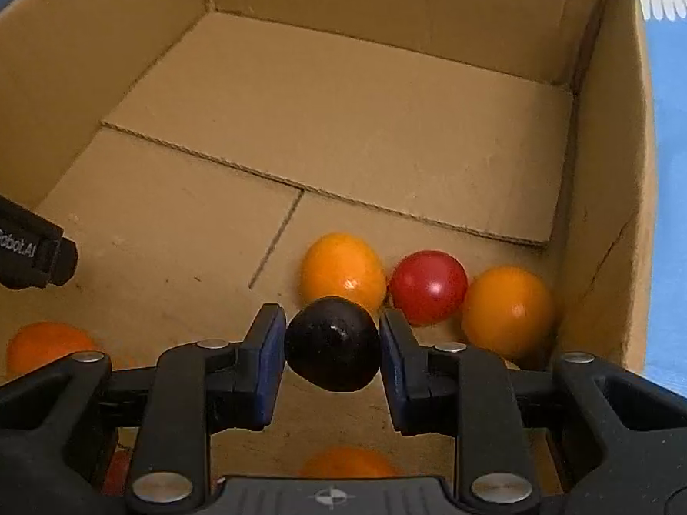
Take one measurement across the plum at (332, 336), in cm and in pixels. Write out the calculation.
Actual size ≈ 2.3 cm
Opposite edges: (332, 296), (332, 392)
Size in the image = 392 − 296 = 96 px
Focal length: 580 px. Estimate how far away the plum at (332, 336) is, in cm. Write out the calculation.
Distance = focal length × actual size ÷ size in the image = 580 × 2.3 ÷ 96 = 13.9 cm
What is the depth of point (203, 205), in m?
0.293
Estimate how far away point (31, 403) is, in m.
0.077
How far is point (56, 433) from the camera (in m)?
0.065
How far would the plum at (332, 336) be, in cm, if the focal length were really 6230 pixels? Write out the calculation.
Distance = focal length × actual size ÷ size in the image = 6230 × 2.3 ÷ 96 = 149.3 cm
